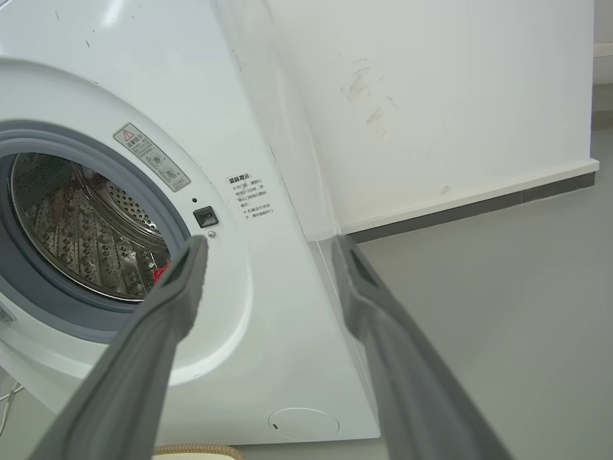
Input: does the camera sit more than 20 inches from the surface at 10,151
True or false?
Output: false
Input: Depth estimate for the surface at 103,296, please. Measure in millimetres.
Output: Looks like 530 millimetres.
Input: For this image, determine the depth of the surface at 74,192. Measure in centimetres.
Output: Its depth is about 69 centimetres.
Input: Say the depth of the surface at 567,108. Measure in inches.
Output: That's 33 inches.
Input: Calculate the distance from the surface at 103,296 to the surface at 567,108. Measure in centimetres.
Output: Roughly 113 centimetres in a straight line.
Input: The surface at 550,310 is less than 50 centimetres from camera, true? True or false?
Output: false
